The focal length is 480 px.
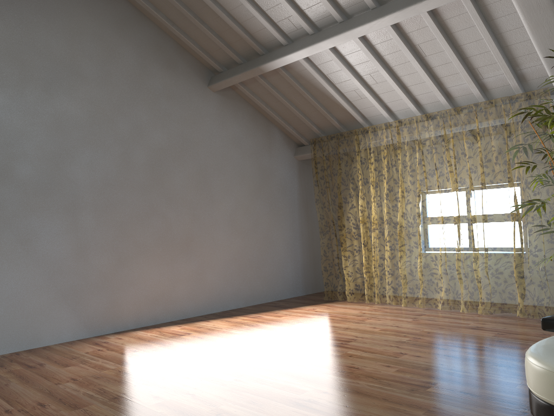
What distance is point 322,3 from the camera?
530 cm

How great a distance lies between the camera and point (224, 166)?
7.10 meters

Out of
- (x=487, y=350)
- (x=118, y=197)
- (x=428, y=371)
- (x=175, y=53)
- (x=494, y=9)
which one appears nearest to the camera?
(x=428, y=371)

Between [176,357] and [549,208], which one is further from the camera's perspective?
[549,208]

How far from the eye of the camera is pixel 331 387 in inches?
135

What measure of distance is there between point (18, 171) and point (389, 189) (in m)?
12.7

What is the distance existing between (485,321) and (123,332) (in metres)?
4.18

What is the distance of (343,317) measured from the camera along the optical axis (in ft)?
19.8

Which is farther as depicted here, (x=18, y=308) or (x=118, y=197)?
(x=118, y=197)

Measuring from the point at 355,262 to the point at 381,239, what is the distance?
56.6 inches

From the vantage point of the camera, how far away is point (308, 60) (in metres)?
6.21

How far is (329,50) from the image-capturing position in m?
5.84

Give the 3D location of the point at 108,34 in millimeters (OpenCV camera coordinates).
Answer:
(-2081, -2135, 5925)

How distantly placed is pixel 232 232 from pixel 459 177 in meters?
9.16

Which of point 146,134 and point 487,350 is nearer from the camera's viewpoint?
point 487,350

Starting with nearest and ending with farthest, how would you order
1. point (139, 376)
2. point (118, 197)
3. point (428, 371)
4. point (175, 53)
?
point (428, 371) < point (139, 376) < point (118, 197) < point (175, 53)

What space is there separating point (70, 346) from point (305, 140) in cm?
476

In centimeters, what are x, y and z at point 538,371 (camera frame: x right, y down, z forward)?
(139, 87, 255)

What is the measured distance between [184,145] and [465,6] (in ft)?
12.5

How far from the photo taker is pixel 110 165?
19.1ft

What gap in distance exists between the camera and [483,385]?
330 centimetres

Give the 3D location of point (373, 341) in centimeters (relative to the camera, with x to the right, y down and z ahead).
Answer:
(94, 131, 470)

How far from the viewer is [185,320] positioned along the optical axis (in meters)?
6.28
